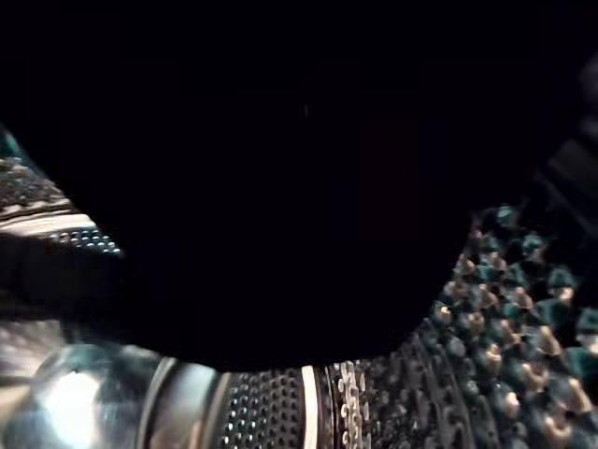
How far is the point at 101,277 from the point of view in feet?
0.206

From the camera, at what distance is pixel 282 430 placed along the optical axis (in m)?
0.382

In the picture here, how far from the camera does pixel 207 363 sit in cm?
6.9

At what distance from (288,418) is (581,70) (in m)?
0.431

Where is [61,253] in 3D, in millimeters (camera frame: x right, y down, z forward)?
(-50, 3, 60)

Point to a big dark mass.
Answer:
[271,179]

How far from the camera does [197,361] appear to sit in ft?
0.226

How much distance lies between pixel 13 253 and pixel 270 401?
0.414 metres

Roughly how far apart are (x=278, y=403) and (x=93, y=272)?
1.308 ft

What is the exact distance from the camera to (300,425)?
0.376m

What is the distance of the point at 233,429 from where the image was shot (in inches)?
16.05

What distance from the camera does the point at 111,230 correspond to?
6.1 cm

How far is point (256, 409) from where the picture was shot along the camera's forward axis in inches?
16.20

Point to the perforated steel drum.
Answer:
[280,412]

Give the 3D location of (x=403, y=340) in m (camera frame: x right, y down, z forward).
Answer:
(0.026, 0.027, 0.079)
